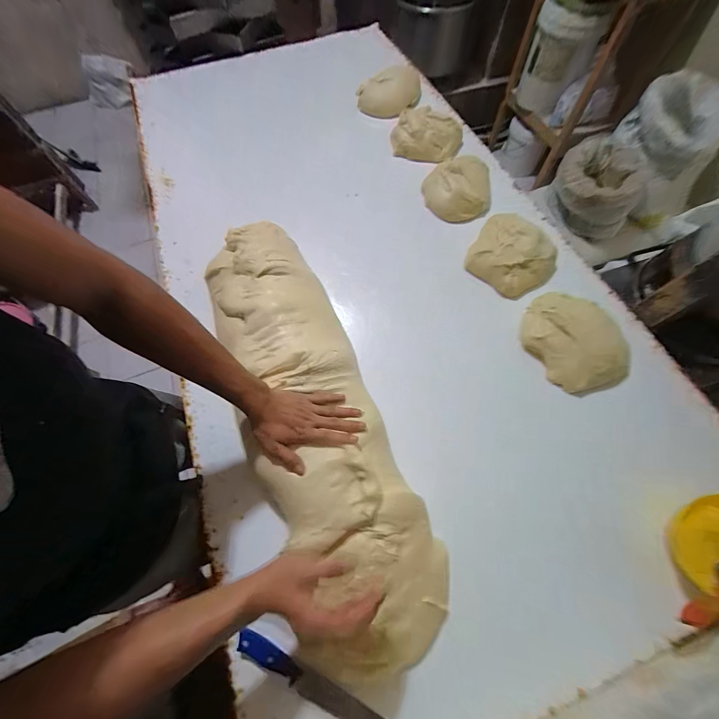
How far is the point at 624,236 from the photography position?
1278mm

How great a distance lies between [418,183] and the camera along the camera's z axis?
0.870 m

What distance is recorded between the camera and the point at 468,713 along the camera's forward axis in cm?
47.7

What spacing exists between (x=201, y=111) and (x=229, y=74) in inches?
10.25

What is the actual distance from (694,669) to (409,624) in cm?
39.3

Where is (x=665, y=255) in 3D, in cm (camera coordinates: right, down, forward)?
(73.3, -24.8, 73.4)

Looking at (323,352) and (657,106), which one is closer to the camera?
(323,352)

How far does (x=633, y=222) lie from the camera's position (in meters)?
1.225

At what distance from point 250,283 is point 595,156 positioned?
150.2 cm

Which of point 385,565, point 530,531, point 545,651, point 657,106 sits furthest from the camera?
point 657,106

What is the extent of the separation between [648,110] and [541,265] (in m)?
1.072

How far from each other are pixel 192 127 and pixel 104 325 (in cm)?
157.5

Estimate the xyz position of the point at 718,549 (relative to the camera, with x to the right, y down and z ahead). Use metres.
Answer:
(0.564, 0.298, 0.481)

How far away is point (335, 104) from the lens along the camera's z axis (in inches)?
42.21

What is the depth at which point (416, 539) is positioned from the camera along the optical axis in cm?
49.2

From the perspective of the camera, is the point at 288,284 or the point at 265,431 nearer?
the point at 265,431

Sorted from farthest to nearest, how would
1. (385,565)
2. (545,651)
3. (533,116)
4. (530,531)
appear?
1. (533,116)
2. (530,531)
3. (545,651)
4. (385,565)

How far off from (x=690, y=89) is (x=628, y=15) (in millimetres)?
336

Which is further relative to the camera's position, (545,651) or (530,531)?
(530,531)

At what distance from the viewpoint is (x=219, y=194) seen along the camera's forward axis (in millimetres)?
1643

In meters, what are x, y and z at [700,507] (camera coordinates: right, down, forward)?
(0.559, 0.243, 0.503)

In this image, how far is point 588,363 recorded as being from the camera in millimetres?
604

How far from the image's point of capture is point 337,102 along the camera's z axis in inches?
41.99
